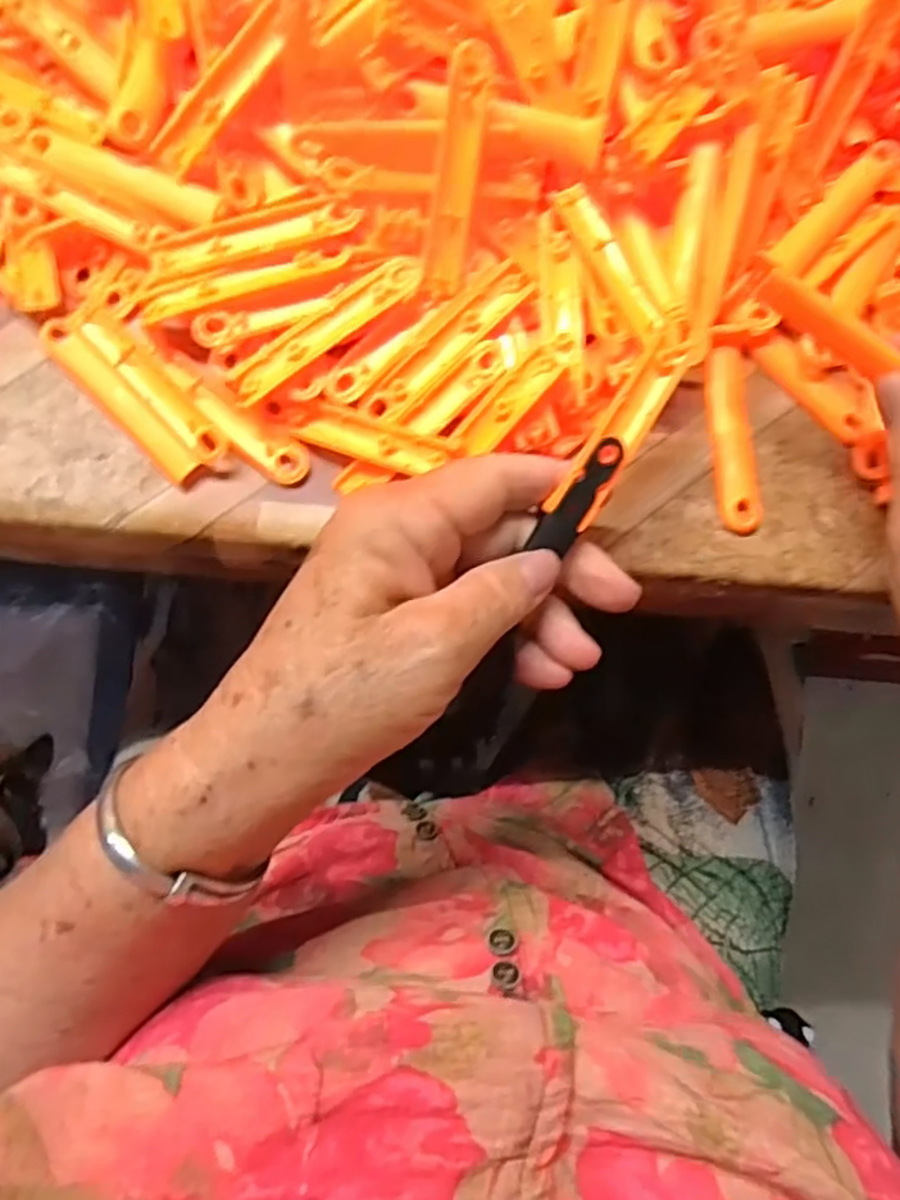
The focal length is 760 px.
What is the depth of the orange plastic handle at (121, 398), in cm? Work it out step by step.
Edge pixels: (56, 320), (203, 470)
Actual size ≈ 7.5 cm
Apparent size = √((203 - 56)² + (470 - 320)²) = 210 px
Depth = focal length × actual size / apparent size = 760 × 7.5 / 210 = 27.1 cm
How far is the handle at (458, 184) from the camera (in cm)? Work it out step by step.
Edge pixels: (476, 39), (440, 298)
Actual size ≈ 8.9 cm
Apparent size = √((476 - 440)² + (298 - 39)²) = 261 px
Depth = focal length × actual size / apparent size = 760 × 8.9 / 261 = 25.9 cm
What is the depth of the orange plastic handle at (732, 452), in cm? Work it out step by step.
Edge pixels: (720, 346), (742, 536)
Actual size ≈ 7.2 cm
Apparent size = √((742 - 720)² + (536 - 346)²) = 191 px
Depth = focal length × actual size / apparent size = 760 × 7.2 / 191 = 28.6 cm
